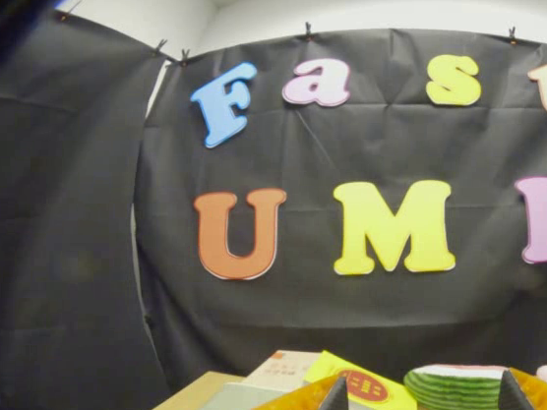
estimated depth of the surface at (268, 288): 100.2 cm
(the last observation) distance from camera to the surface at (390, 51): 107.6 cm
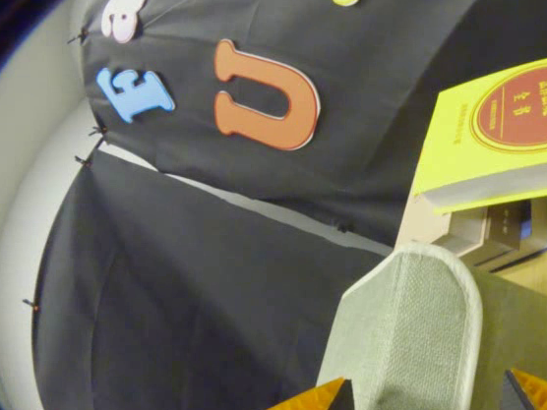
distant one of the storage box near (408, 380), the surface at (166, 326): The surface at (166, 326)
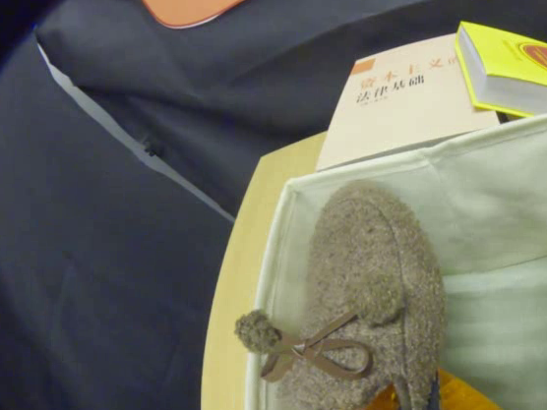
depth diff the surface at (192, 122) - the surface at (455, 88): 47.1 cm
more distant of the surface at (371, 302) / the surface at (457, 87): The surface at (457, 87)
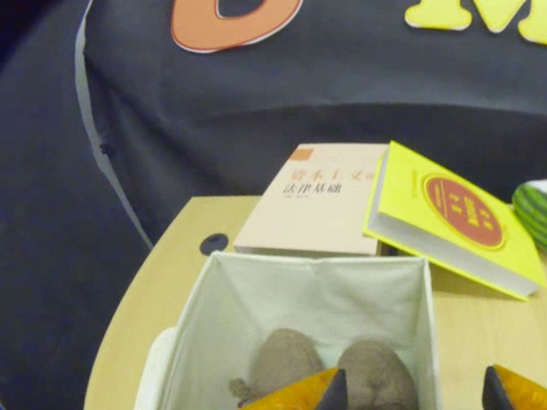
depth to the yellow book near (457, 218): 34.2 cm
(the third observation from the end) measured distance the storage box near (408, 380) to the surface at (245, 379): 94.7 cm
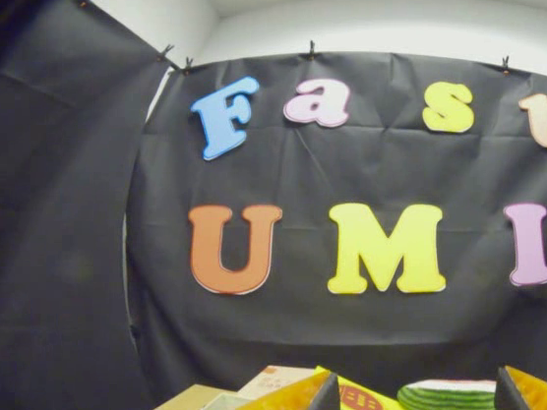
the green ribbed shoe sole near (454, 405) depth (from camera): 46.8 cm
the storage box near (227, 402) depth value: 51.2 cm
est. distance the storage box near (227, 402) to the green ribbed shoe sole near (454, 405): 47.4 cm
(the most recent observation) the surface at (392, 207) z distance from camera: 97.9 cm
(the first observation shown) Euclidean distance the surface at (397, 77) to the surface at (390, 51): 15.8 cm
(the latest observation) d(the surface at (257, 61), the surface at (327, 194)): 83.0 cm
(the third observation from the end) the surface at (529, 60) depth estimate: 20.2 cm
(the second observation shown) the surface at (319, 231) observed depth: 107.4 cm
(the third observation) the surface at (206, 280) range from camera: 77.3 cm
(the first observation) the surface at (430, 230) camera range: 86.8 cm
